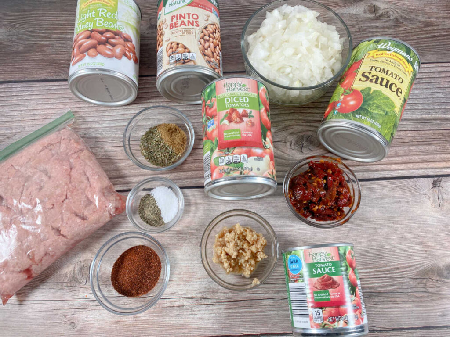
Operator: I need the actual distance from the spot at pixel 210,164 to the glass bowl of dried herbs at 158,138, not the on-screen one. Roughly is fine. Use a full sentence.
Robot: Measured point to point, the spot at pixel 210,164 and the glass bowl of dried herbs at 158,138 are 9cm apart.
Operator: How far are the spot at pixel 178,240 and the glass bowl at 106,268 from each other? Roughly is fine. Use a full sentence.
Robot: The distance from the spot at pixel 178,240 to the glass bowl at 106,268 is 8cm.
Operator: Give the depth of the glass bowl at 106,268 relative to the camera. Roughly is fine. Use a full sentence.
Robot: Measured from the camera, the glass bowl at 106,268 is 44cm away.
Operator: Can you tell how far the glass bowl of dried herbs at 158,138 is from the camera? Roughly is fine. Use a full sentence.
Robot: From the viewpoint of this photo, the glass bowl of dried herbs at 158,138 is 47cm away.
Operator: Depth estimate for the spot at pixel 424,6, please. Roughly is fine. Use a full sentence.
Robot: The distance between the lens and the spot at pixel 424,6 is 54cm.
